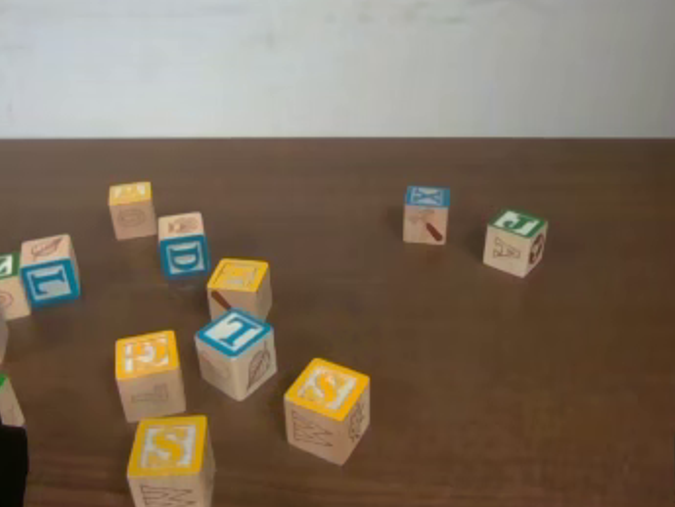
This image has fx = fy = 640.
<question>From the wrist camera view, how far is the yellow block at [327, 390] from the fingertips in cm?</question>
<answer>20.4 cm</answer>
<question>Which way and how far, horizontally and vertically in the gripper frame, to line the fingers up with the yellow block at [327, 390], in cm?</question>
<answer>right: 0.3 cm, then down: 12.6 cm</answer>
